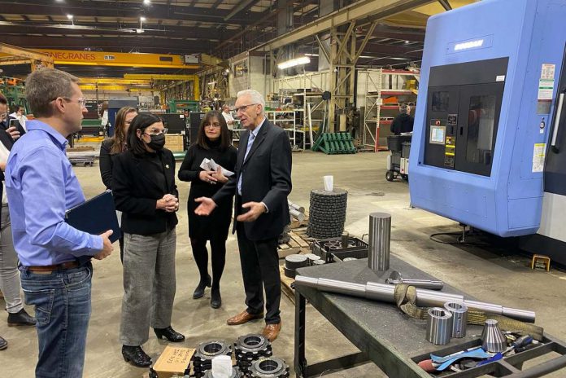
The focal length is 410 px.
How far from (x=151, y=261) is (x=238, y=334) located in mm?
886

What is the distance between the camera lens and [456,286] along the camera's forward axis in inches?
148

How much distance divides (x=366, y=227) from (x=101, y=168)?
3.56m

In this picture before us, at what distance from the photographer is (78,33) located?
726 inches

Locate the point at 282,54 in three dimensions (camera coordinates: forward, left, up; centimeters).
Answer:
(1560, 2, 515)

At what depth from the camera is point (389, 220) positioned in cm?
184

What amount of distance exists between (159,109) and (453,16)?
14.8 m

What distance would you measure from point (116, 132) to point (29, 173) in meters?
1.71

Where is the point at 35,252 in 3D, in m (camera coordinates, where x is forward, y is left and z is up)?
(1.54, 0.94, -0.24)

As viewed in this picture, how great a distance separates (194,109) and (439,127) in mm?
11843

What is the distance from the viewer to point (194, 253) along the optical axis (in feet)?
11.3

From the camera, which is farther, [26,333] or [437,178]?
[437,178]

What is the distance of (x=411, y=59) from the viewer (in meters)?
20.7

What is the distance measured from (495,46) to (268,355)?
3.30m

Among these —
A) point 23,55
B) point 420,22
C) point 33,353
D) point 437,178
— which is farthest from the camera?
point 23,55

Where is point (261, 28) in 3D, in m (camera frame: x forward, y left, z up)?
(16.95, 0.90, 6.68)

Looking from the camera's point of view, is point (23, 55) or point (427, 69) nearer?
point (427, 69)

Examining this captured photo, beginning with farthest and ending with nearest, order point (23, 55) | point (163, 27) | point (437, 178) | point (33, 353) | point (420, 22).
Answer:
point (163, 27) → point (23, 55) → point (420, 22) → point (437, 178) → point (33, 353)

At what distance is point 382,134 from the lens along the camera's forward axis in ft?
46.1

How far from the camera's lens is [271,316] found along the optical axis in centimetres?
286

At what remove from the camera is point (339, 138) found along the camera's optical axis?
13219 millimetres

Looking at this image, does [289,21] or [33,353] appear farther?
[289,21]

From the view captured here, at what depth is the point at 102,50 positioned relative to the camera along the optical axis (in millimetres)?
20062
